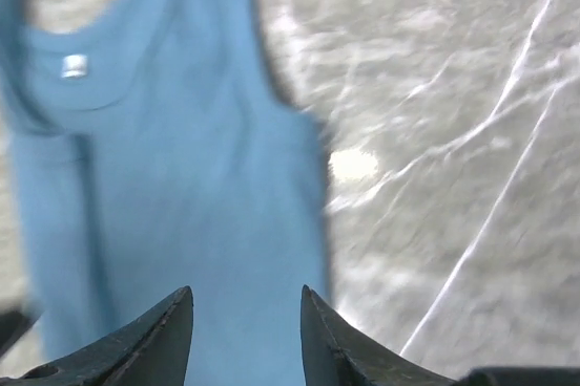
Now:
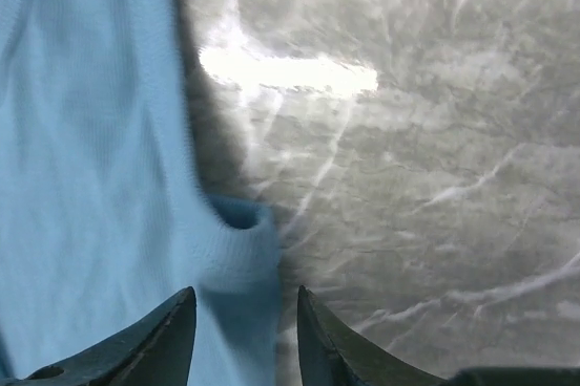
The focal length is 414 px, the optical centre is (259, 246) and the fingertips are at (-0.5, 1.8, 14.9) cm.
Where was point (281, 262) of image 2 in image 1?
[324, 153]
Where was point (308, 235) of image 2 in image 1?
[339, 133]
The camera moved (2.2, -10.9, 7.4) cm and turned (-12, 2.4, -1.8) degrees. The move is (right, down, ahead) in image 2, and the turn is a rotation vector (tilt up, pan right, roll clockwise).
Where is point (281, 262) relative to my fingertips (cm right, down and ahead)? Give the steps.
Same point in image 1: (324, 153)
Lens distortion: small
Without the rotation = (324, 153) rotated by (12, -2.4, 1.8) degrees = (315, 59)
Disparity in y = 59 - 262 = -203 px
Pixels from centre = 59 - 246 = -187 px
Depth = (focal length * move down - pixels from centre * move ahead) / disparity = (414 * (-10.9) - (-187) * 7.4) / (-203) = (-4512.6 - (-1383.8)) / (-203) = -3128.8 / (-203) = 15.4 cm
Right of the camera = (x - centre x) * depth / focal length = (281 - 259) * 15.4 / 414 = 0.8 cm
Down from the camera = (y - centre y) * depth / focal length = (262 - 246) * 15.4 / 414 = 0.6 cm
Offset = (right, down, depth) - fingertips = (0.8, 0.6, 15.4) - (-0.5, 1.8, 14.9) = (1.3, -1.2, 0.5) cm
Between the fingers? maybe
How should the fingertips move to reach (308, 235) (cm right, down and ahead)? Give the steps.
Same point in image 1: (339, 133)
Lens distortion: small
Without the rotation = (339, 133) rotated by (12, -2.4, 1.8) degrees = (332, 37)
Disparity in y = 37 - 235 = -198 px
Pixels from centre = 37 - 246 = -209 px
Depth = (focal length * move down - pixels from centre * move ahead) / disparity = (414 * (-10.9) - (-209) * 7.4) / (-198) = (-4512.6 - (-1546.6)) / (-198) = -2966 / (-198) = 15.0 cm
Right of the camera = (x - centre x) * depth / focal length = (308 - 259) * 15.0 / 414 = 1.8 cm
Down from the camera = (y - centre y) * depth / focal length = (235 - 246) * 15.0 / 414 = -0.4 cm
Offset = (right, down, depth) - fingertips = (1.8, -0.4, 15.0) - (-0.5, 1.8, 14.9) = (2.3, -2.2, 0.1) cm
Between the fingers? no
